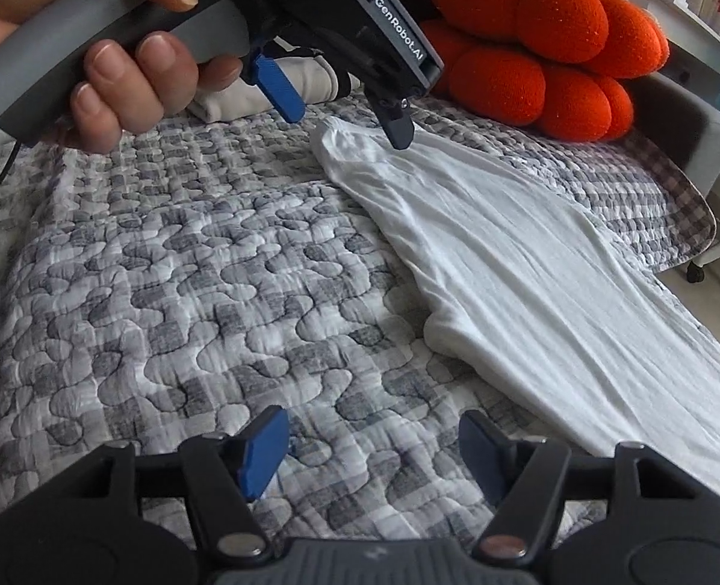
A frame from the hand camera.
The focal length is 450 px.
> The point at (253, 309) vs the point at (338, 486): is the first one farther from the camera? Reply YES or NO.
YES
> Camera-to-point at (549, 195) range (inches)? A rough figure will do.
13
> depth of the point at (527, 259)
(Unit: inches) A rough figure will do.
11
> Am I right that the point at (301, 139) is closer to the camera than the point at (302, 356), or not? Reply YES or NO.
NO
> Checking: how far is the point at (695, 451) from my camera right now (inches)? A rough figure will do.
7
